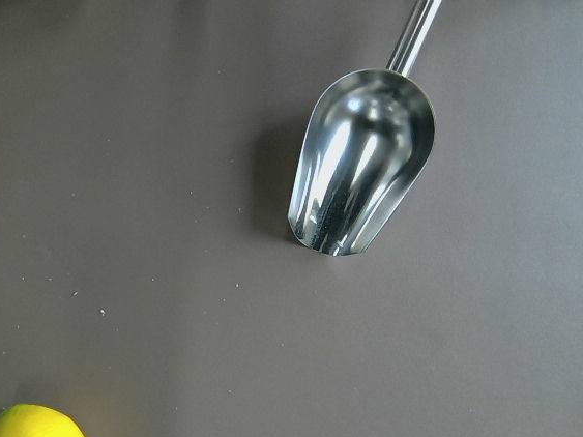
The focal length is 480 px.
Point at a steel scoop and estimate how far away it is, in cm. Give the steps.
Position in the image: (368, 144)
Opposite edges: (316, 104), (432, 143)
Size in pixels = sqrt((432 - 316)**2 + (143 - 104)**2) = 122 px
True size ~ 9.5 cm
Depth = focal length * true size / size in pixels = 480 * 9.5 / 122 = 37.4 cm
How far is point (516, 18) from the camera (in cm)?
42.5
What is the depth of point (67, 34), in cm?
41.5
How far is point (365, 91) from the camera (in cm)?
38.0
